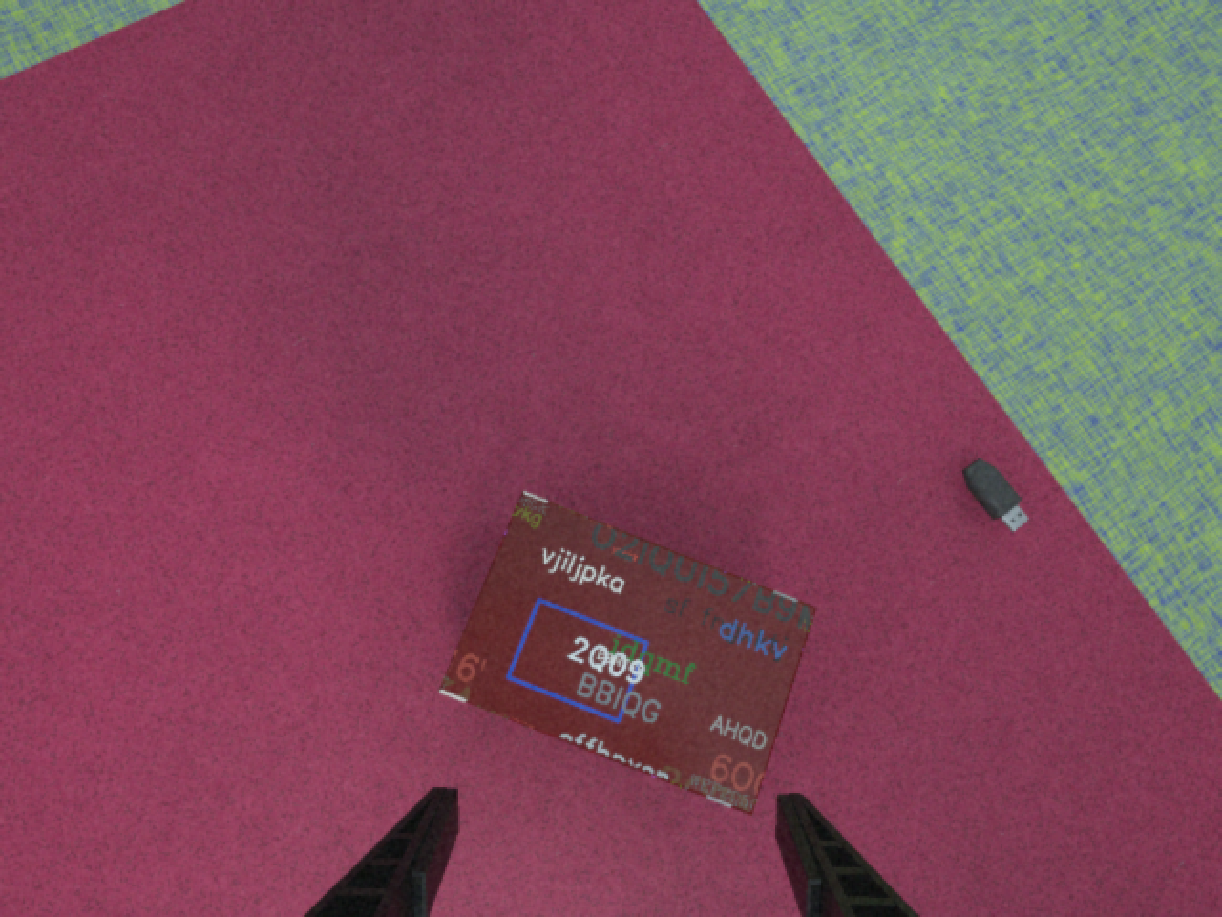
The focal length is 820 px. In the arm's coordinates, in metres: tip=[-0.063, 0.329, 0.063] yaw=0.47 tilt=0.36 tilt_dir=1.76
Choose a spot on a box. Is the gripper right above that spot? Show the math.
Box: pixel (631, 652)
Spot straight below the gripper: (580, 744)
Offset right in the image ≈ 0.009 m
Offset up in the image ≈ 0.029 m
Image right, in the arm's axes = (cos(yaw), sin(yaw)) = (cos(0.47), sin(0.47)) = (0.892, 0.453)
Image up, in the arm's axes = (-sin(yaw), cos(yaw)) = (-0.453, 0.892)
Move = offset right × image right + offset up × image up = 0.009 × (0.892, 0.453) + 0.029 × (-0.453, 0.892) = (-0.005, 0.030) m
Goal = tip + move = (-0.063, 0.329) + (-0.005, 0.030) = (-0.068, 0.359) m
Length of the move = √((-0.005)² + 0.030²) = 0.030 m
Lined up (within 0.02 m)? 0.030 ≥ 0.02, so no
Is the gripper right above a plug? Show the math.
Plug: pixel (993, 493)
Spot straight below the gripper: (580, 744)
Offset right in the image ≈ 0.144 m
Offset up in the image ≈ 0.085 m
Image right, in the arm's axes = (cos(yaw), sin(yaw)) = (cos(0.47), sin(0.47)) = (0.892, 0.453)
Image up, in the arm's axes = (-sin(yaw), cos(yaw)) = (-0.453, 0.892)
Move = offset right × image right + offset up × image up = 0.144 × (0.892, 0.453) + 0.085 × (-0.453, 0.892) = (0.090, 0.141) m
Goal = tip + move = (-0.063, 0.329) + (0.090, 0.141) = (0.027, 0.470) m
Length of the move = √(0.090² + 0.141²) = 0.167 m
Lined up (within 0.02 m)? 0.167 ≥ 0.02, so no
